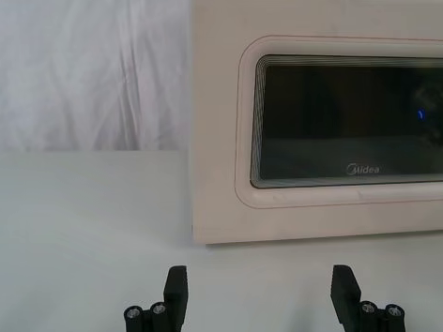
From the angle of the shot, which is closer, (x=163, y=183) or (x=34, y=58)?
(x=163, y=183)

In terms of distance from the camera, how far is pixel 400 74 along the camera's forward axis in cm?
32.2

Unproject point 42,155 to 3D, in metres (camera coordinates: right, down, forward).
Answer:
(-0.285, -0.018, 0.605)

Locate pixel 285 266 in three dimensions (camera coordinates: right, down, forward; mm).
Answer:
(62, 97, 359)

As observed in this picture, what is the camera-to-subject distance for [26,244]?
1.298 feet

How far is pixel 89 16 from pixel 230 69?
419 millimetres

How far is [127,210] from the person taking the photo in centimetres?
45.9

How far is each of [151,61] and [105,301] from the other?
43.4cm

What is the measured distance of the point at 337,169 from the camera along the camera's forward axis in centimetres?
35.8

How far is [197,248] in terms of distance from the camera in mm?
390

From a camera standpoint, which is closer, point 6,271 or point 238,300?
point 238,300

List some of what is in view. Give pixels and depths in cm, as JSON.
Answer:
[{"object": "door", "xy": [372, 126], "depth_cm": 34.3}]

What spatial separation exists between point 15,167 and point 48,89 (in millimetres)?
159

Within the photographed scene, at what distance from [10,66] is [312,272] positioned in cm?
58.4

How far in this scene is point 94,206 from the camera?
465 millimetres

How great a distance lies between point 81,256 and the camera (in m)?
0.379

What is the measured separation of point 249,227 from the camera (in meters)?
0.364

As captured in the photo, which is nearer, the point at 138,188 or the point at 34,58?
the point at 138,188
